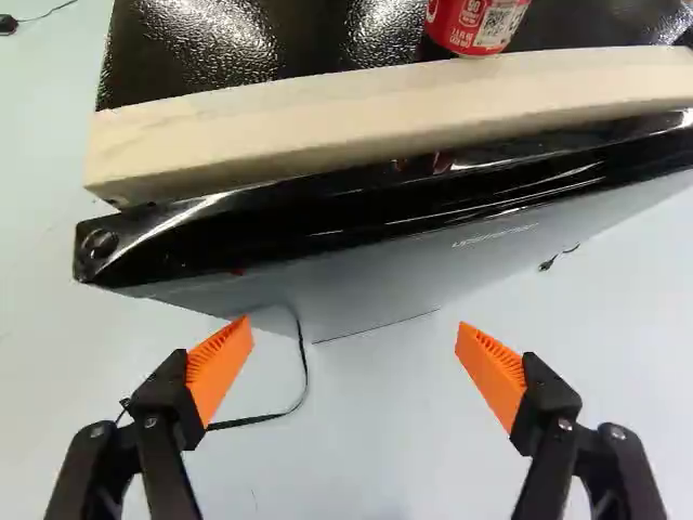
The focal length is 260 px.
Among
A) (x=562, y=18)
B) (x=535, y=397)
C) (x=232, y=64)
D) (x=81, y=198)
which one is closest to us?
(x=535, y=397)

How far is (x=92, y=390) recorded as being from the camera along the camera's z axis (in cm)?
76.8

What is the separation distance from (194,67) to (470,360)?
0.837 feet

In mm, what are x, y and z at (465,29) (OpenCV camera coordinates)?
(62, -138, 144)

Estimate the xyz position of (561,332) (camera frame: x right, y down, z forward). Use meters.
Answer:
(0.748, 0.217, 0.943)

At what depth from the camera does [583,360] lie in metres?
0.92

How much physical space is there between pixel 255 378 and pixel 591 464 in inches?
33.74

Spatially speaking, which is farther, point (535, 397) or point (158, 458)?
point (535, 397)

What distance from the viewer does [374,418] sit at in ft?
2.67

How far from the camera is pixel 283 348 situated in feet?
2.75

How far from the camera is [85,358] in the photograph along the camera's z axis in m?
0.79

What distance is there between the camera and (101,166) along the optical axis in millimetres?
131

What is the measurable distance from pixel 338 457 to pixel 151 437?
2.756ft

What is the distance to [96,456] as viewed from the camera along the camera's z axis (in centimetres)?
8.8

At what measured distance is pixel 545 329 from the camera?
0.94m

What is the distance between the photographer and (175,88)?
0.516ft

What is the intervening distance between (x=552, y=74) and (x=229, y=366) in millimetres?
266

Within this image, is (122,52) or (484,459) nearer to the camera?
(122,52)

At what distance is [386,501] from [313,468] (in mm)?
232

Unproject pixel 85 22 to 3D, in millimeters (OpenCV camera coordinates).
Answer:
(-1484, -1369, 1299)

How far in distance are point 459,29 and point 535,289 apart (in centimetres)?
106.7

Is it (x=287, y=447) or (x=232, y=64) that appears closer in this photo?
(x=232, y=64)

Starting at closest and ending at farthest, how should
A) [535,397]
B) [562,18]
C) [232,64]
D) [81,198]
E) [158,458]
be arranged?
[158,458] < [535,397] < [232,64] < [562,18] < [81,198]
